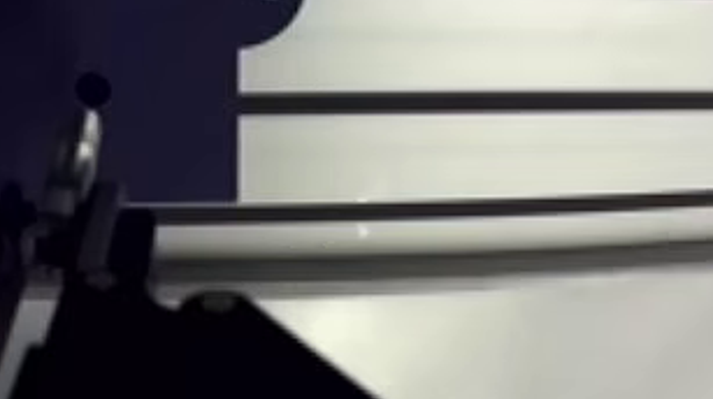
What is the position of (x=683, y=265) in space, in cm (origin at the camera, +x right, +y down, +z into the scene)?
(14.8, 3.1, 38.1)

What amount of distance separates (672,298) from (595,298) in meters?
0.041

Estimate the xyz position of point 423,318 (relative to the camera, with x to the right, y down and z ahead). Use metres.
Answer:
(0.029, 0.050, 0.373)

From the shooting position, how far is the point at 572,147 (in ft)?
1.115

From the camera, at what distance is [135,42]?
0.209 m

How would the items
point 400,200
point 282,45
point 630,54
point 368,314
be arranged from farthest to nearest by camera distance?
point 368,314 > point 400,200 > point 630,54 > point 282,45

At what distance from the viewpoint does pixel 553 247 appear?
1.227 feet

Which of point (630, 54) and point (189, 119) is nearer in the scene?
point (189, 119)

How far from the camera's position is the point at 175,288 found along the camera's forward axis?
342 mm

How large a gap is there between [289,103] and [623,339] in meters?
0.201

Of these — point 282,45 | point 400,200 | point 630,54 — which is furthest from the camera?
point 400,200

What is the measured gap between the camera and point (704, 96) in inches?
13.43

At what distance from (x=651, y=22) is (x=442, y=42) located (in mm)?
80

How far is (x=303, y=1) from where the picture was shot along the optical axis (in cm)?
27.4

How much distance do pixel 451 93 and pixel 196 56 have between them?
13.2cm

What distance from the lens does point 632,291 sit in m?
0.383

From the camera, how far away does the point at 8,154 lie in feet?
0.730

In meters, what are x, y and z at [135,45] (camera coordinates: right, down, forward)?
(-0.053, -0.037, 0.209)

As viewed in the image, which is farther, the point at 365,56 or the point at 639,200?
the point at 639,200

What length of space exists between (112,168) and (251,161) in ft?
0.315

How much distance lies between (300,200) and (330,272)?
38mm

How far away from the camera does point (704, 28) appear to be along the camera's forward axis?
0.314 metres

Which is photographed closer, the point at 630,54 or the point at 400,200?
the point at 630,54
